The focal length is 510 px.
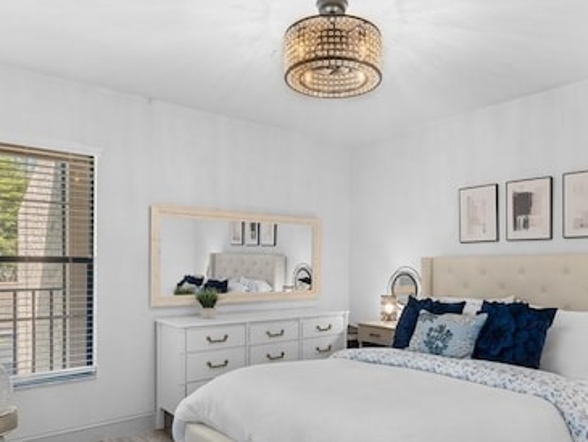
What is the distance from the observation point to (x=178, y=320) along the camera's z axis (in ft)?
13.1

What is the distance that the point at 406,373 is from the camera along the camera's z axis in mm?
2616

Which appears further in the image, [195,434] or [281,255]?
[281,255]

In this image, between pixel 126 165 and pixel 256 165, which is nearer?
pixel 126 165

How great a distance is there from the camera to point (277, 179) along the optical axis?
4789 mm

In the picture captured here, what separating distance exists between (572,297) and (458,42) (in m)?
1.82

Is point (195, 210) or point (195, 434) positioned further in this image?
point (195, 210)

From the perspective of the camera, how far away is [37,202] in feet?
11.8

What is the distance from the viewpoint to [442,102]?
394 centimetres

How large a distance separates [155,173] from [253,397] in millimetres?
2239

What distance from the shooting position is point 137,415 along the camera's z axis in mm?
3827

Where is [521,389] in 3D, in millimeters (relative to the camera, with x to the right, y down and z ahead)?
(1045, 774, 2218)

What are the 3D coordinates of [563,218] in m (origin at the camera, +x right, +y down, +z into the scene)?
(1.91, -0.02, 3.50)

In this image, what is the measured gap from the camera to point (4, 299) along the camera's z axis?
11.3ft

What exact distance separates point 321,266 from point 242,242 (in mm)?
935

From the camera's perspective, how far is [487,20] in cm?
264

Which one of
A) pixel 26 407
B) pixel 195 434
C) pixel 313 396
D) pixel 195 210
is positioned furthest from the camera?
pixel 195 210

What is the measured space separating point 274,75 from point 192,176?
120cm

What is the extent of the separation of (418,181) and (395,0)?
7.57 ft

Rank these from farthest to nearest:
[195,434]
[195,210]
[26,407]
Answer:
[195,210] → [26,407] → [195,434]

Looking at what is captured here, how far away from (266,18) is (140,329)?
243 cm

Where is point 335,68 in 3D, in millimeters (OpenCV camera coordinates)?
(202, -700, 2435)

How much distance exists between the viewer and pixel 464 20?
2.65 metres
